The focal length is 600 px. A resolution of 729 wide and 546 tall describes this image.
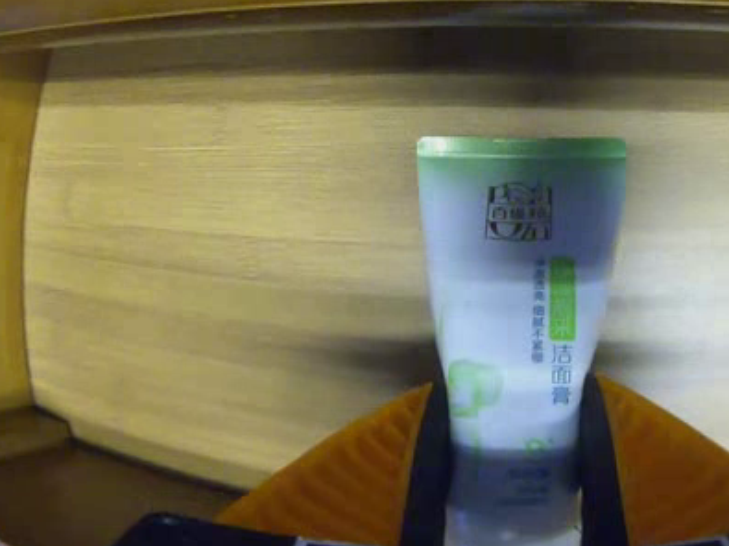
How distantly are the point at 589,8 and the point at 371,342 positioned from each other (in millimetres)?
172

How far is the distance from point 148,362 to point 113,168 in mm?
102

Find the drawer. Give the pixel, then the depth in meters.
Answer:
(213, 275), 0.255 meters

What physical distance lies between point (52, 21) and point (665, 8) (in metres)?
0.147

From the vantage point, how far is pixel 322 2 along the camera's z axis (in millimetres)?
107

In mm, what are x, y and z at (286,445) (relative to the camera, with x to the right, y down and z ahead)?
(-37, 87, 255)

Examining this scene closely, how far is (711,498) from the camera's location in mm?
82

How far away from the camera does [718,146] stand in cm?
18.4

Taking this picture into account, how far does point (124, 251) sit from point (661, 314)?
0.229 metres

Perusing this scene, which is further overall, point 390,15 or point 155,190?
point 155,190

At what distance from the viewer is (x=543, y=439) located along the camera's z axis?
0.131m

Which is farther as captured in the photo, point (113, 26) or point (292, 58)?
point (292, 58)

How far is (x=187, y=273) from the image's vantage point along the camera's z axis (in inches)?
10.19

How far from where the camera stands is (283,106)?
9.38 inches

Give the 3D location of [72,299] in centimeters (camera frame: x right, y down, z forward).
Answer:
(-14.9, 2.3, 28.2)

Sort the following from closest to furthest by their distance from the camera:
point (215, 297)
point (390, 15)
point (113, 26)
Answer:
point (390, 15)
point (113, 26)
point (215, 297)

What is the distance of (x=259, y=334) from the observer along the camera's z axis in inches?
9.89

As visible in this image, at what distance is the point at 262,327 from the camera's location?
250mm
